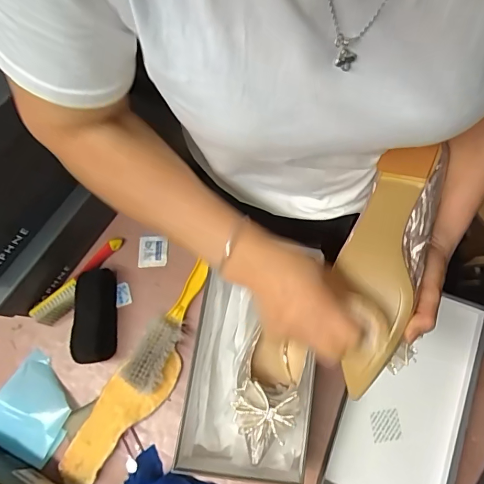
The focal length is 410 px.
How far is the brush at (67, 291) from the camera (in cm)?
60.4
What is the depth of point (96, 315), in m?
0.560
